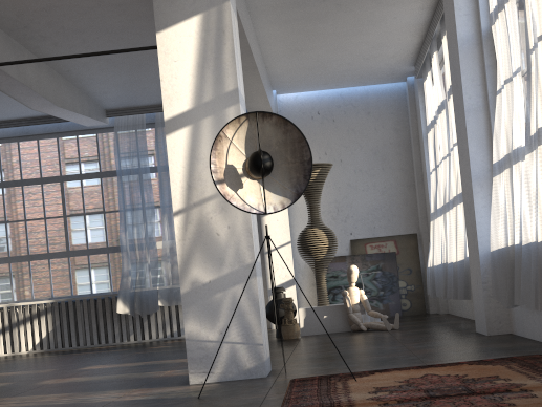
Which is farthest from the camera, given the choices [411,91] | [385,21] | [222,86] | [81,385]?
[411,91]

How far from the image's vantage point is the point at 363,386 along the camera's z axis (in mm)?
5607

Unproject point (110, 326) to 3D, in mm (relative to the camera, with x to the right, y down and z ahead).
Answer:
(-2698, 2081, 15696)

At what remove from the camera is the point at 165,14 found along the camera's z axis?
7261 mm

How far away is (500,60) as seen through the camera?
8245 millimetres

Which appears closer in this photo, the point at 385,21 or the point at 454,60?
the point at 454,60

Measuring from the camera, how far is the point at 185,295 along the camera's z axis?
278 inches

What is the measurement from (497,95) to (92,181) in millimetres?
9346

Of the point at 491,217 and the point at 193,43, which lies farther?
the point at 491,217

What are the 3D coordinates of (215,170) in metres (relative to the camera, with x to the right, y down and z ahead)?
(-0.39, -0.23, 6.56)

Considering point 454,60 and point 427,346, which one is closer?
point 427,346

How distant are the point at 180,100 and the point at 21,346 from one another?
9.81 metres

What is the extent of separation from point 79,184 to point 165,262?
2.18m

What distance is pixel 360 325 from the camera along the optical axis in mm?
11956

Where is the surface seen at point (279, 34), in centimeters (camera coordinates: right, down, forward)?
(11, -220, 1231)

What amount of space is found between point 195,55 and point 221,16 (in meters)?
0.36

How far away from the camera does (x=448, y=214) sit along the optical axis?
39.8 feet

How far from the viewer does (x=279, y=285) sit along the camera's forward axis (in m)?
15.5

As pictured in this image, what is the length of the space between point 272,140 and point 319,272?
6.20 m

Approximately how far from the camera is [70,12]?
10690mm

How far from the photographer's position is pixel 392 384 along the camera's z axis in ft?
18.3

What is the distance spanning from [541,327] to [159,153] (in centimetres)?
954

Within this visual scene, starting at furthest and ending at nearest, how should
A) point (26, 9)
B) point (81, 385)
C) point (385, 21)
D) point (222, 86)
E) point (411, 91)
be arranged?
point (411, 91), point (385, 21), point (26, 9), point (81, 385), point (222, 86)
